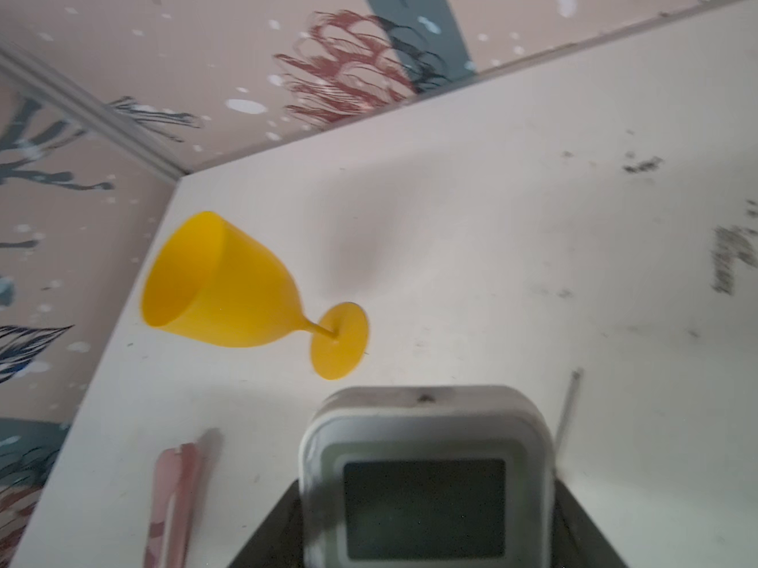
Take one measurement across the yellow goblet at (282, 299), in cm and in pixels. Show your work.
True size ~ 18.1 cm
Endpoints: (155, 261), (368, 325)
Size in pixels = sqrt((368 - 155)**2 + (325 - 261)**2) = 222 px
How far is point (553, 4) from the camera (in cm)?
39.3
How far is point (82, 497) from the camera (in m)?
0.505
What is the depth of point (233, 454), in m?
0.404
